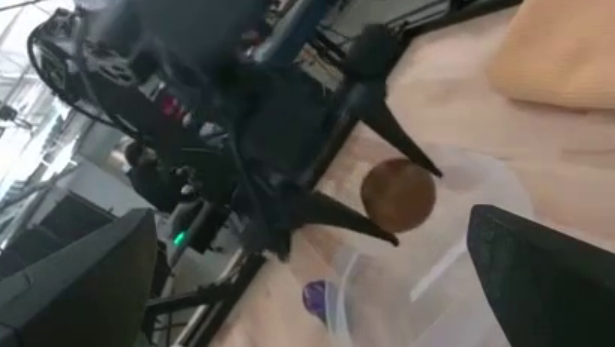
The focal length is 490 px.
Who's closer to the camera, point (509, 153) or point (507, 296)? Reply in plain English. Point (509, 153) and point (507, 296) differ in depth, and the closer of them is point (507, 296).
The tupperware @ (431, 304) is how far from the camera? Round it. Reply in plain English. Measured from the camera, the tupperware @ (431, 304) is 15 inches away.
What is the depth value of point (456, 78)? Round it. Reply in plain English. Point (456, 78) lies at roughly 23 inches from the camera.
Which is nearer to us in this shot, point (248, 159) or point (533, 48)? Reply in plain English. Of the two, point (248, 159) and point (533, 48), the one nearest the camera is point (248, 159).
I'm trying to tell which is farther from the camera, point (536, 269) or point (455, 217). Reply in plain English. As for point (536, 269) and point (455, 217), the farther away is point (455, 217).
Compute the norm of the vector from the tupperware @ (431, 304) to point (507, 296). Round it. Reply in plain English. In the real scene, the tupperware @ (431, 304) and point (507, 296) are separated by 12 inches, point to point.
